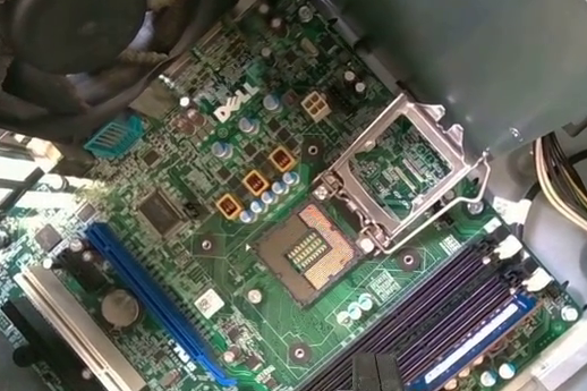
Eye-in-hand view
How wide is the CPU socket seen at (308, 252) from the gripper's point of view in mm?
39 millimetres
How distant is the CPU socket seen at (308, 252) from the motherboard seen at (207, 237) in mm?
54 millimetres
